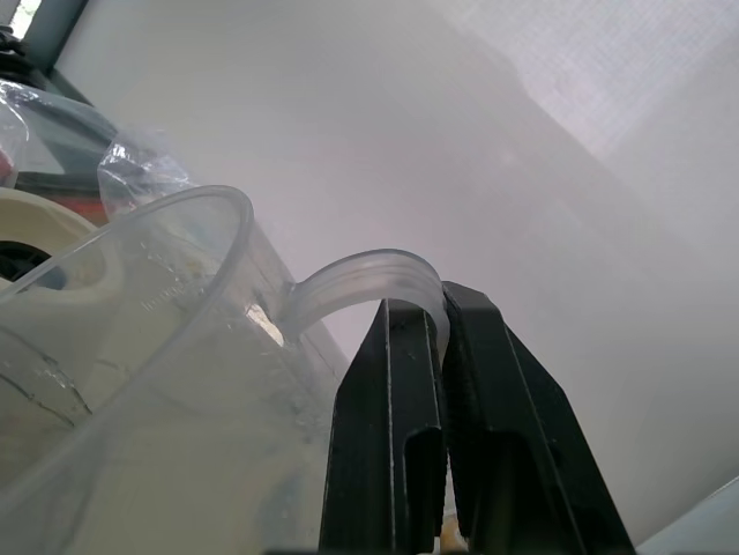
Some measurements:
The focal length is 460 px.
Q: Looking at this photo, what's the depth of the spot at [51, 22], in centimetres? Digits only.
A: 86.1
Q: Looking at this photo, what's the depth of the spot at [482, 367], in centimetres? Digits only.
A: 6.8
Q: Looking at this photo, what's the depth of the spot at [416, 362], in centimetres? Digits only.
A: 7.0
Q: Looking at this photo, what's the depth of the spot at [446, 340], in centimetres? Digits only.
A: 8.0
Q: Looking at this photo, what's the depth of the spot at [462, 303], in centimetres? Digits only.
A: 8.2
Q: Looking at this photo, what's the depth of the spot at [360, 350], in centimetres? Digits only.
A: 7.5
